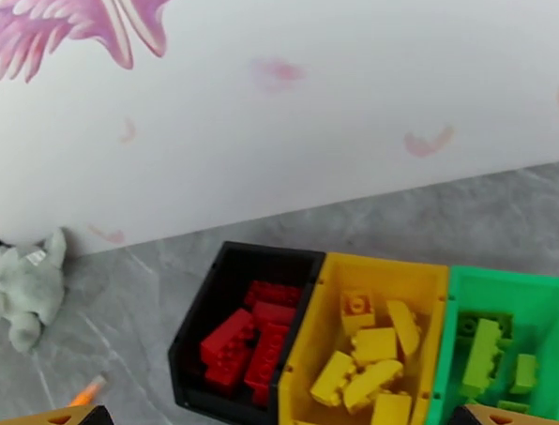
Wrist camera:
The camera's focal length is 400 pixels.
<question>For my depth test, please say which of the surface at (522, 138) and the surface at (494, 329) is the farther object. Format: JSON</question>
<answer>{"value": "surface at (522, 138)"}</answer>
<question>whether the surface at (162, 217) is farther from the viewer than the surface at (230, 111)
Format: JSON</question>
<answer>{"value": true}</answer>
<question>What's the distance from my viewpoint to the surface at (430, 311)? Report lengths in cm. Format: JSON</question>
<answer>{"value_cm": 37.1}</answer>
<question>Find the real distance, not the image one, between the surface at (420, 154) and the surface at (139, 174). Report lengths in cm. Format: JSON</question>
<answer>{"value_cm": 36.9}</answer>
<question>How far into the scene is the surface at (420, 154), counting from the camera? Report lengths in cm. Format: JSON</question>
<answer>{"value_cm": 48.0}</answer>
<question>Quick check: how far is the surface at (230, 111) from the surface at (494, 329)? Report lengths in cm. Format: JSON</question>
<answer>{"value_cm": 36.0}</answer>
<question>What's the depth of the surface at (139, 174) in this frame? Report lengths in cm. Format: JSON</question>
<answer>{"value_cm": 50.9}</answer>
